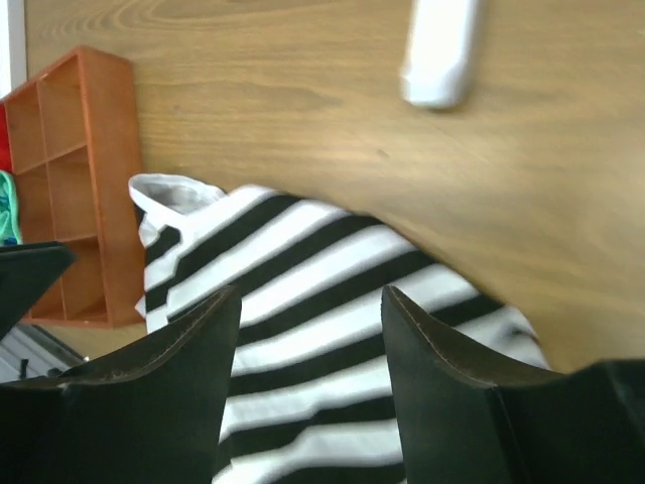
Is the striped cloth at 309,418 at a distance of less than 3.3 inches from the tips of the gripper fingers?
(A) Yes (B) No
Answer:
B
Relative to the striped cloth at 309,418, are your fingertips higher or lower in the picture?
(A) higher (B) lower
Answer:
A
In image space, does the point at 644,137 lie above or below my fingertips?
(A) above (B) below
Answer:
A
